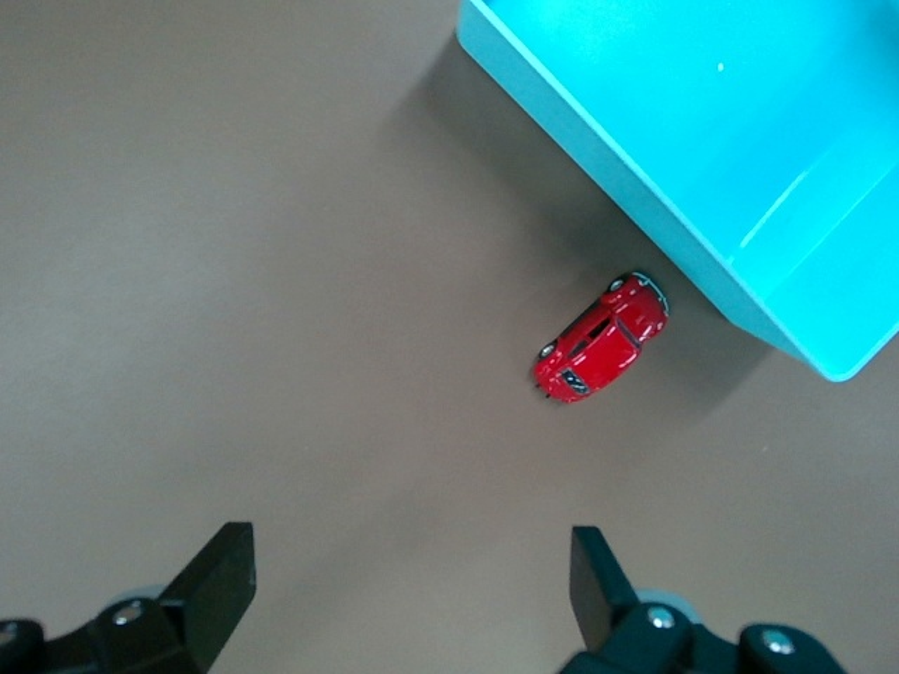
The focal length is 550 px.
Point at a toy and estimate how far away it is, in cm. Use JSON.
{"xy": [601, 339], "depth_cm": 37.6}
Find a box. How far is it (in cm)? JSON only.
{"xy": [785, 127], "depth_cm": 38.7}
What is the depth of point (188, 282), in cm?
36.0
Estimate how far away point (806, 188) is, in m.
0.40
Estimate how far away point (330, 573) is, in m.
0.43
